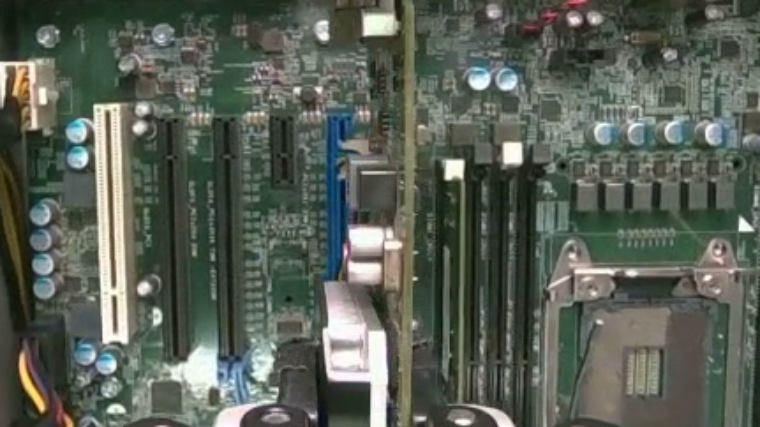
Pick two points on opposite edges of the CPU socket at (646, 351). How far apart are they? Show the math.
Real size ≈ 7.6 cm
Endpoints: (543, 349), (740, 354)
Size in pixels = sqrt((740 - 543)^2 + (354 - 349)^2) = 197 px
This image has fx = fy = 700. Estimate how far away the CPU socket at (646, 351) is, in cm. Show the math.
Distance = focal length * real size / size in pixels = 700 * 7.6 / 197 = 27.0 cm
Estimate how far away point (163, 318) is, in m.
0.254
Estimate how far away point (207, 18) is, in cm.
24.9
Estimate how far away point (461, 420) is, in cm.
10.9
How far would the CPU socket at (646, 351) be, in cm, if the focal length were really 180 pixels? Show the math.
Distance = focal length * real size / size in pixels = 180 * 7.6 / 197 = 6.9 cm
